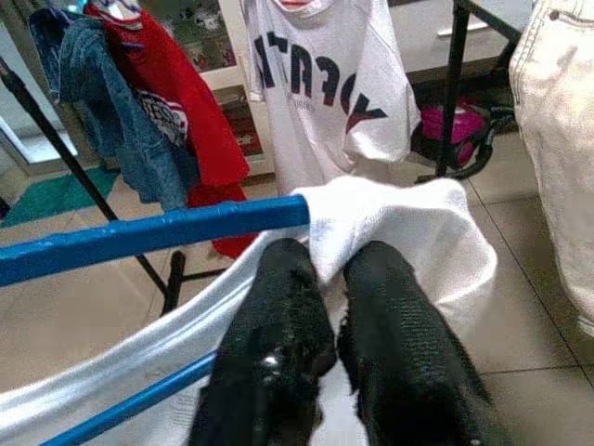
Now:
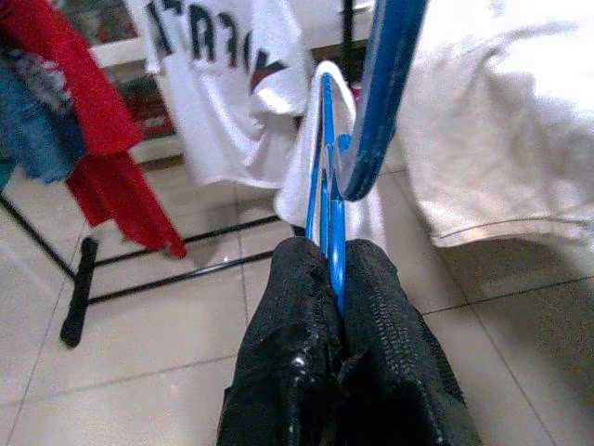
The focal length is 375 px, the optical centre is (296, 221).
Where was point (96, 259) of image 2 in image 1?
[185, 272]
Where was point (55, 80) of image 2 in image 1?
[175, 116]
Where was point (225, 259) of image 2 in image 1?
hidden
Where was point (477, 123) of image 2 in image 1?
out of view
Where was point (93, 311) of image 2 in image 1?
hidden
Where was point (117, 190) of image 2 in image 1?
hidden
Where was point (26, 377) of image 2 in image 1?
hidden
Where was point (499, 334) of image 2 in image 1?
out of view
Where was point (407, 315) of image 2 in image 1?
on the gripper
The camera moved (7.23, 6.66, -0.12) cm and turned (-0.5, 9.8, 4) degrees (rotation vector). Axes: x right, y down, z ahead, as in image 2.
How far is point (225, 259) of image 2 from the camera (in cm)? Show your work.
Same point in image 1: hidden, so can't triangulate
Depth by eye ≈ 113.1 cm
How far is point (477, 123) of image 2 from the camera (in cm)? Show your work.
Same point in image 1: out of view, so can't triangulate
Depth by eye ≈ 32.9 cm
